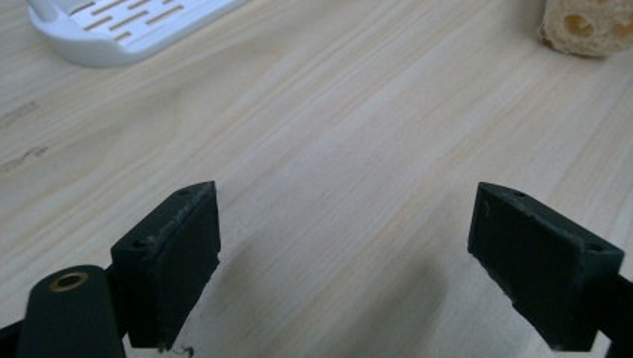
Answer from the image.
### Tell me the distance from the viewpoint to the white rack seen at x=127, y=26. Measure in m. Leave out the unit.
0.168

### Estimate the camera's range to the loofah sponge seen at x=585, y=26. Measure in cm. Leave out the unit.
15.2

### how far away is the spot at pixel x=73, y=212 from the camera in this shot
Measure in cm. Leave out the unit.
12.0

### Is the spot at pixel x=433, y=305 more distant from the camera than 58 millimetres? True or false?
True

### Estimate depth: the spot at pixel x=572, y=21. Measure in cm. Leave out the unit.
15.3

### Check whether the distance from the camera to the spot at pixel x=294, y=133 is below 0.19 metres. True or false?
True

